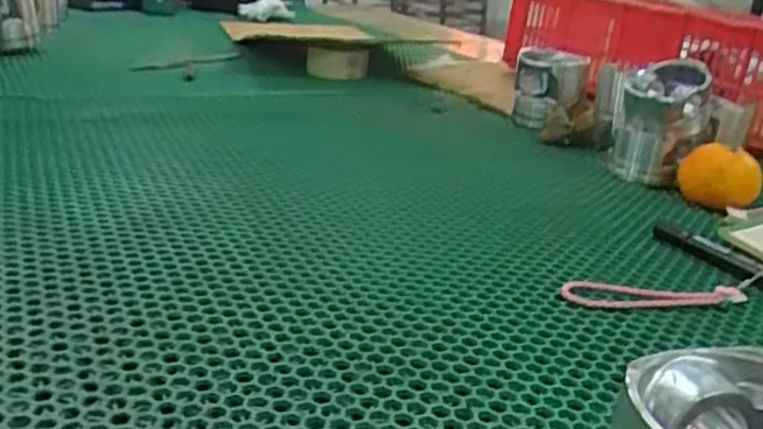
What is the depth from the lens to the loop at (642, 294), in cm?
50.4
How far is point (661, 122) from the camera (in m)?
0.743
